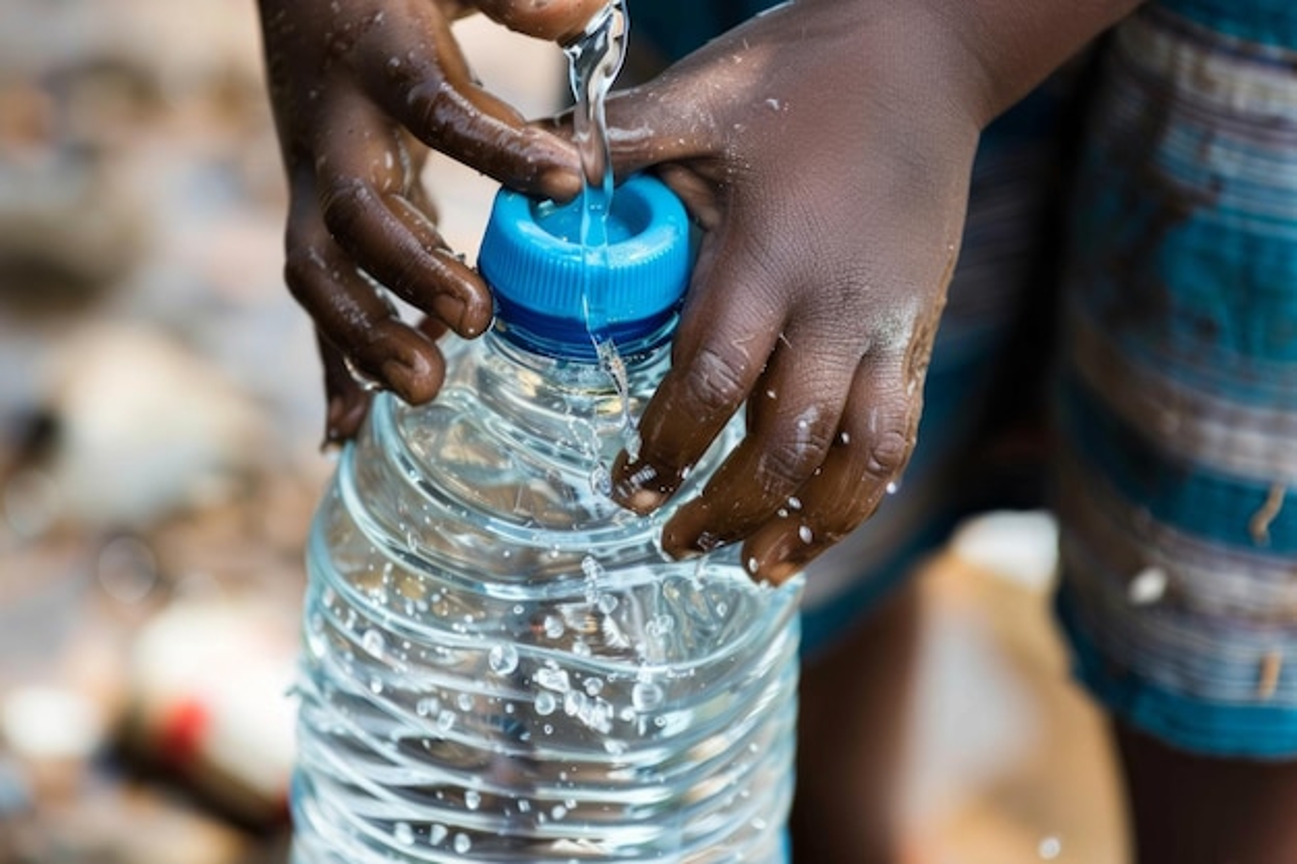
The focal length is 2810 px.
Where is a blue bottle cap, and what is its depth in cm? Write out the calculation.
Position in the image: (583, 276)
Edge pixels: (490, 284), (688, 249)
Size in pixels = √((688 − 490)² + (284 − 249)²) = 201 px
True size ≈ 3.7 cm
Depth = focal length × true size ÷ size in pixels = 2810 × 3.7 ÷ 201 = 51.7 cm
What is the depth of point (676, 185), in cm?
52.8
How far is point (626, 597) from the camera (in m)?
0.612
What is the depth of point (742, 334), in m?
0.507
